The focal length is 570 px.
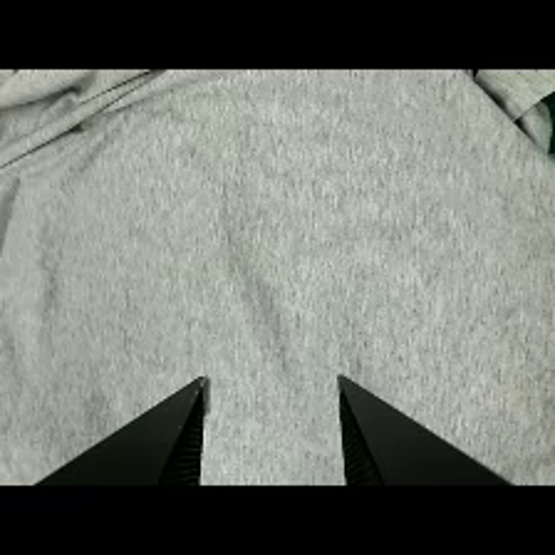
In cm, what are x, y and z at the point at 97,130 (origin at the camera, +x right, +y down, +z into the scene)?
(-9.5, -11.8, 37.6)

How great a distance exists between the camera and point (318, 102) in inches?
12.80

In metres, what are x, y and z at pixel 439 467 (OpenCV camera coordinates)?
(0.040, 0.032, 0.113)

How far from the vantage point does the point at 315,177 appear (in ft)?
1.077

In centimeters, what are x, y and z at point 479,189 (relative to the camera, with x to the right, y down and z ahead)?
(12.4, -6.2, 29.6)

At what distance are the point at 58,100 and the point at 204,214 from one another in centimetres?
12.5

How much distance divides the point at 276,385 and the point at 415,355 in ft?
0.270

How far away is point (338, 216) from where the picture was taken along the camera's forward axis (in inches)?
12.79

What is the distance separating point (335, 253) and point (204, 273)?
3.22 inches

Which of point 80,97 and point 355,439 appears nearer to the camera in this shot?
point 355,439

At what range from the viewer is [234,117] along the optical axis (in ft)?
1.134

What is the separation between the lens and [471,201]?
297 mm

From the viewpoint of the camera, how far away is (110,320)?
378mm

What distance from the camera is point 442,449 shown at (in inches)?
4.77

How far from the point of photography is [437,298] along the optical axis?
30.7 cm

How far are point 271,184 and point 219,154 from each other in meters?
0.038

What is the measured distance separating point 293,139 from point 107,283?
0.499 feet

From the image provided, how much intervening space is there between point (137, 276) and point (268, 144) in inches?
4.63

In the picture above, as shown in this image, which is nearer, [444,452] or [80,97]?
[444,452]

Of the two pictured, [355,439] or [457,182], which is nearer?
[355,439]

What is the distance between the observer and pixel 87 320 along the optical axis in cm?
38.6
